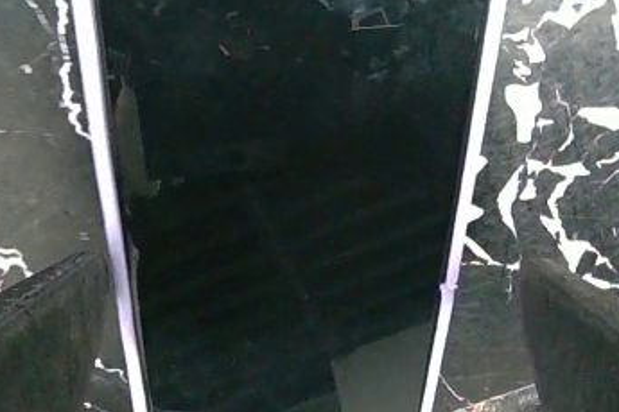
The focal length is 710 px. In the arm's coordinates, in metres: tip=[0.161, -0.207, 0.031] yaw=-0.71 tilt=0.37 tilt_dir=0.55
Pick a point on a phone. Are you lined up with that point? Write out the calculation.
Phone: pixel (287, 43)
Where the gripper would land: (309, 261)
Gap right in the image ≈ -0.005 m
Gap up in the image ≈ 0.049 m
Image right, in the arm's axes = (cos(yaw), sin(yaw)) = (cos(-0.71), sin(-0.71)) = (0.758, -0.652)
Image up, in the arm's axes = (-sin(yaw), cos(yaw)) = (0.652, 0.758)
Move = gap right * image right + gap up * image up = -0.005 * (0.758, -0.652) + 0.049 * (0.652, 0.758) = (0.028, 0.040) m
Target = tip + move = (0.161, -0.207) + (0.028, 0.040) = (0.189, -0.167) m
Length of the move = sqrt(0.028^2 + 0.040^2) = 0.049 m
Lined up (within 0.02 m)? 0.049 >= 0.02, so no
